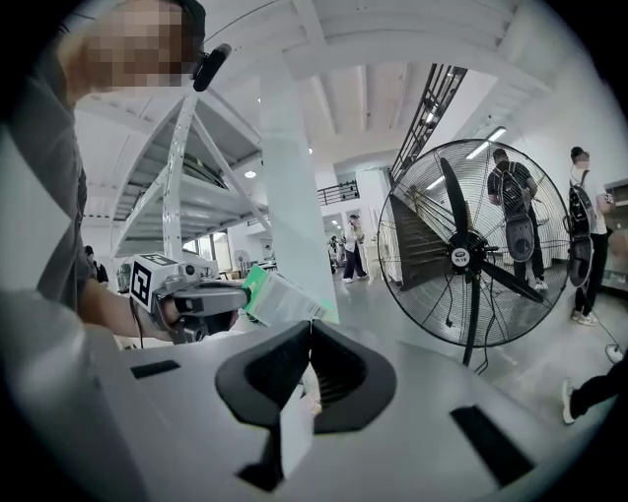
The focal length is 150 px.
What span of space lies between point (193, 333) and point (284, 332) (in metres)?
0.192

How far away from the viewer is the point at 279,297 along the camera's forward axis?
0.190 metres

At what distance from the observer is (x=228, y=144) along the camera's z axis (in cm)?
70.4

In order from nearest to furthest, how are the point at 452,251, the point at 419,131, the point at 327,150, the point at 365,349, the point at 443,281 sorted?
the point at 365,349 < the point at 452,251 < the point at 443,281 < the point at 419,131 < the point at 327,150

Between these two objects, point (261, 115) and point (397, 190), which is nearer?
point (397, 190)

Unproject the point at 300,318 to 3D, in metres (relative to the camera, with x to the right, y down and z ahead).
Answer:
(-0.018, 0.089, 0.187)

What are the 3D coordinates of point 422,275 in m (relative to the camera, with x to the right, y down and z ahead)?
(0.468, 0.106, 0.557)

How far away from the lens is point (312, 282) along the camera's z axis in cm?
69.0

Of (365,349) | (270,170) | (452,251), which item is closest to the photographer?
(365,349)

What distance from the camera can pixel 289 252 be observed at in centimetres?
69.6

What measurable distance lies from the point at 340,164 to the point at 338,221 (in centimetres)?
234.3

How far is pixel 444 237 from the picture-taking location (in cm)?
44.7

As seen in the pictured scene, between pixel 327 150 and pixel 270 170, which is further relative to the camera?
pixel 327 150

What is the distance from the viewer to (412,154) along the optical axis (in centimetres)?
329.9

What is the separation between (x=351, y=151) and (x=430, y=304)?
6.050 meters

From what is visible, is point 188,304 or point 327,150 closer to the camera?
point 188,304

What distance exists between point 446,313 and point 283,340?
796 mm

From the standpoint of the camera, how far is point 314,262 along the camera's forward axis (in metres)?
0.688

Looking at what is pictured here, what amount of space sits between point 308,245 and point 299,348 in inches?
23.82

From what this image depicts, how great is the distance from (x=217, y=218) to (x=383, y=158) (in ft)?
20.082

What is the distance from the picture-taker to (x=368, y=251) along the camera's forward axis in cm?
293.0

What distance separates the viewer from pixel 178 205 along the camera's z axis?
11.99 inches

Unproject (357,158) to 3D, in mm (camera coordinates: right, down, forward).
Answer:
(1683, -3580, 5115)
